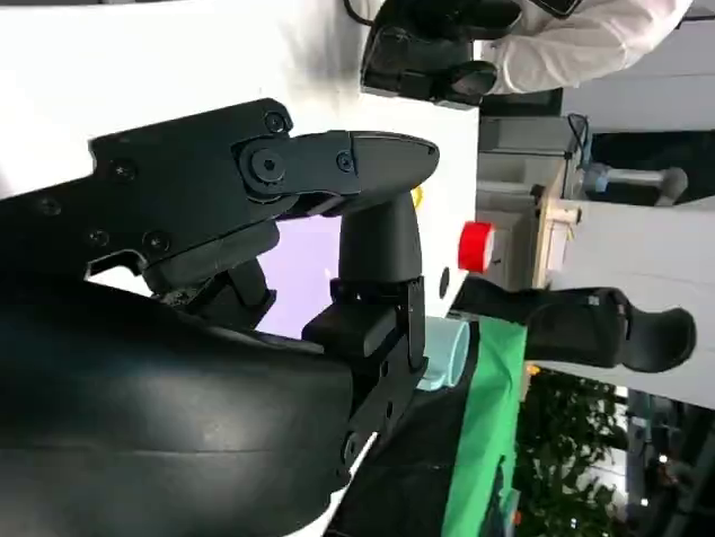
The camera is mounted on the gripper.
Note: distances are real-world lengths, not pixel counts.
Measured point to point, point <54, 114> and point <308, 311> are 9 inches apart.
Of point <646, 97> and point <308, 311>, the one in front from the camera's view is point <308, 311>.
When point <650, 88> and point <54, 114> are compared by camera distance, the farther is point <650, 88>.
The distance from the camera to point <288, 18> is 11 inches.
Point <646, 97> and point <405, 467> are 95 inches apart.
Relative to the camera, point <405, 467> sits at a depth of 37 inches.
